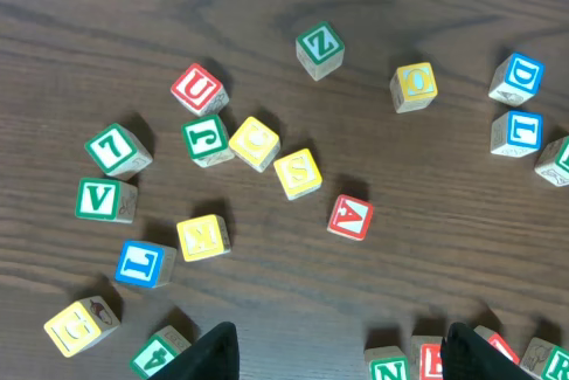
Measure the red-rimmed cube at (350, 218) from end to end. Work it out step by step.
Real span ~ 3.1 cm
Edge pixels: (344, 237), (357, 199)
Span in pixels = sqrt((357 - 344)**2 + (237 - 199)**2) = 40 px
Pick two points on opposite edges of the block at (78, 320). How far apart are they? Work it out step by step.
Real span ~ 3.3 cm
Edge pixels: (69, 307), (95, 344)
Span in pixels = sqrt((95 - 69)**2 + (344 - 307)**2) = 45 px
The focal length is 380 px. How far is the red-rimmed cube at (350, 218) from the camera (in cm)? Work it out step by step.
Distance from the camera = focal length * real span / span in pixels = 380 * 3.1 / 40 = 29.4 cm
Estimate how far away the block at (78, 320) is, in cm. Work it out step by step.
Distance from the camera = focal length * real span / span in pixels = 380 * 3.3 / 45 = 27.9 cm
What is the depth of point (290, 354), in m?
0.31
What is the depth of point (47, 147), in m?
0.31
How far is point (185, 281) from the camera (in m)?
0.31
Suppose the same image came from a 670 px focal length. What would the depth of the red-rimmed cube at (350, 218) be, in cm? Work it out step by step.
Distance from the camera = focal length * real span / span in pixels = 670 * 3.1 / 40 = 51.9 cm
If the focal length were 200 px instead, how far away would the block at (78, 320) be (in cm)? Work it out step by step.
Distance from the camera = focal length * real span / span in pixels = 200 * 3.3 / 45 = 14.7 cm
